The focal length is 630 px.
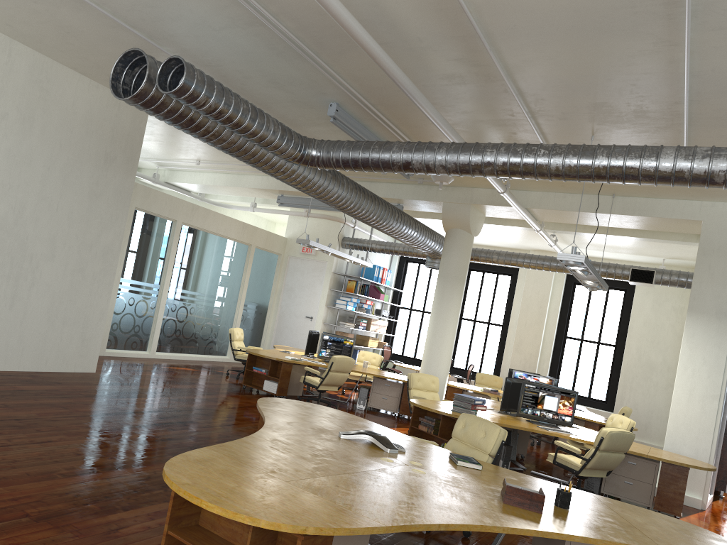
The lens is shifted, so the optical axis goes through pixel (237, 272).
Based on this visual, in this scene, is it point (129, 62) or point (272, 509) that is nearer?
point (272, 509)

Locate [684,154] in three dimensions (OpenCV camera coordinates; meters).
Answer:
(3.78, -1.00, 5.34)

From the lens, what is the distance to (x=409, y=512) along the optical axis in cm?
335

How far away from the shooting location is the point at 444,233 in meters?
17.1

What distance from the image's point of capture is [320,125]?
9.44 meters

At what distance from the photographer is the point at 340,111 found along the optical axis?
328 inches

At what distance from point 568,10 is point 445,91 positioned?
218 centimetres

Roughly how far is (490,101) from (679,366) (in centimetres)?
537

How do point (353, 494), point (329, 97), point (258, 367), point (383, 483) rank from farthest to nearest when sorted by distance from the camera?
point (258, 367) → point (329, 97) → point (383, 483) → point (353, 494)

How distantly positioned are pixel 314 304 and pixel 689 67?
37.9 feet

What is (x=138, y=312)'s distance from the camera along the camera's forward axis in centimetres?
1320

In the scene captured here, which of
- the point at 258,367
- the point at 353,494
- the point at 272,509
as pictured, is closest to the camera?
the point at 272,509

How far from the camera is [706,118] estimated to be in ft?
21.4

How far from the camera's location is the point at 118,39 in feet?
24.9

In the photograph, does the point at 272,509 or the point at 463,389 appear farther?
the point at 463,389

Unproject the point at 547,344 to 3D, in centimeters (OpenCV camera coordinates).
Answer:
(817, 190, 1659)

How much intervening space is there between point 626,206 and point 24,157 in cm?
921

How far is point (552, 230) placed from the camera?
43.0 feet

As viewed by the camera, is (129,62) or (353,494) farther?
(129,62)

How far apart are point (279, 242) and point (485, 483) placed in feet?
42.1

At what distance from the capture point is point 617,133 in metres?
7.40

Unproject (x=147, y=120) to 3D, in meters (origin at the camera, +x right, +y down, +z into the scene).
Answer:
(-1.50, -2.53, 10.45)

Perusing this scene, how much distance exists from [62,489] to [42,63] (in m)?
6.18
